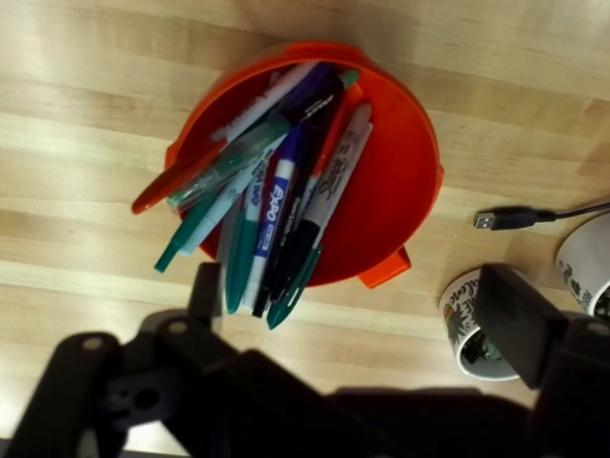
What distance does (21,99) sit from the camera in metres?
0.281

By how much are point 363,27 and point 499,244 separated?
20.5 cm

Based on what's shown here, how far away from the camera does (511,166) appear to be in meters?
0.338

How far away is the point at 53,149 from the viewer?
30.3 cm

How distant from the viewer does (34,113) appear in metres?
0.287

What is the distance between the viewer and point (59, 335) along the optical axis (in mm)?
414

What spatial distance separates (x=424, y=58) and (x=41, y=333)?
1.288ft

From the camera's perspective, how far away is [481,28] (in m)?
0.280

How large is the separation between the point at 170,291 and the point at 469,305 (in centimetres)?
24.2

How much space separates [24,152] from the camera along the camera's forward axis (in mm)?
303

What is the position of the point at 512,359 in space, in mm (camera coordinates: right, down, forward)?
(61, 39, 144)

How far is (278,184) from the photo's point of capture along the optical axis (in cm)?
27.9

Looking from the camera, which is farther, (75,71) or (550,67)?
(550,67)

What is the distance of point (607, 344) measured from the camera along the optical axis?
0.115m

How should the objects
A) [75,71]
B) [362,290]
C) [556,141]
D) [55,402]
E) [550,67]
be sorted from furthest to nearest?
[362,290], [556,141], [550,67], [75,71], [55,402]

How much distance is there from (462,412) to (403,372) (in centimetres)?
40.5

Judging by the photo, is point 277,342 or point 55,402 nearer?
point 55,402

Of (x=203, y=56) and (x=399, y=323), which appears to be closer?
(x=203, y=56)

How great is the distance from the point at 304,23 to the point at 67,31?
0.137 meters

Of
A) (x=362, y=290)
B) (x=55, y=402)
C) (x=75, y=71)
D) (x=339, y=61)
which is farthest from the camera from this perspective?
(x=362, y=290)

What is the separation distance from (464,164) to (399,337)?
0.184 metres

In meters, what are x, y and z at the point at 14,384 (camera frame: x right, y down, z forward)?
(-0.298, 0.160, 0.456)

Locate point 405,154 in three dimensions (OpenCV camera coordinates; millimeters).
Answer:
(59, -45, 284)
